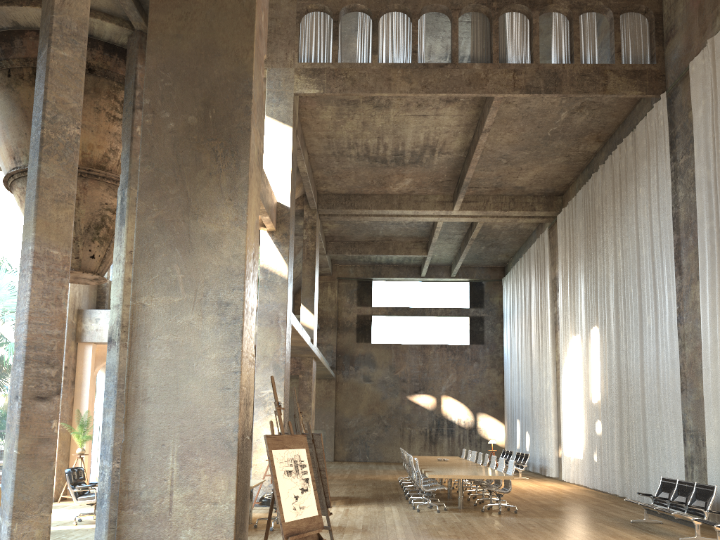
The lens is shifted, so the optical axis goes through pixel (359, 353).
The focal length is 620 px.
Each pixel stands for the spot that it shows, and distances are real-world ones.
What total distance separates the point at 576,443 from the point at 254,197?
14.6 meters

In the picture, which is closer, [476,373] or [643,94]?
[643,94]

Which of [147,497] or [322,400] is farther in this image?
[322,400]

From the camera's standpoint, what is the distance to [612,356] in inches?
613

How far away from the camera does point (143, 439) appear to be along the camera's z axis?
573 cm

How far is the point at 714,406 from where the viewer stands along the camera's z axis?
10803 mm

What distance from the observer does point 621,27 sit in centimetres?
1378

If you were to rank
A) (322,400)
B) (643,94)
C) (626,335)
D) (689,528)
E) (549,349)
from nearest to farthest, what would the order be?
(689,528)
(643,94)
(626,335)
(549,349)
(322,400)

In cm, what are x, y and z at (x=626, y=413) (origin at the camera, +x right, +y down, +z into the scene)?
(632, 143, 1468)

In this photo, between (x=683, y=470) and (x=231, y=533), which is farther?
(x=683, y=470)

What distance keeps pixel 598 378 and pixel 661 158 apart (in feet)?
19.3

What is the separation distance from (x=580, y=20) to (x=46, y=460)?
14193mm

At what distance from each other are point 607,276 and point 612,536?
8.27 metres

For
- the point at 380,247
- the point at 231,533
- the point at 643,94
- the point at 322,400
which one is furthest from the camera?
the point at 322,400

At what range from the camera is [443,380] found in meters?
29.3

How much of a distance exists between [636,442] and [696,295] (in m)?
3.84

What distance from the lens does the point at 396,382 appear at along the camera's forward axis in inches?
1157

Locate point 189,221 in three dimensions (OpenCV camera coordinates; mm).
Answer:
(-1648, -1280, 5974)

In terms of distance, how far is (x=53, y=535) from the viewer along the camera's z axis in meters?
8.86

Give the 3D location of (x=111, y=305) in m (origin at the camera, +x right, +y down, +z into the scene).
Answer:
(-2.89, -0.56, 7.19)

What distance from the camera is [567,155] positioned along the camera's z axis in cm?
1745

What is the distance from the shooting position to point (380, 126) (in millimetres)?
16026

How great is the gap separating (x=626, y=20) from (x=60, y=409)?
14.9 meters
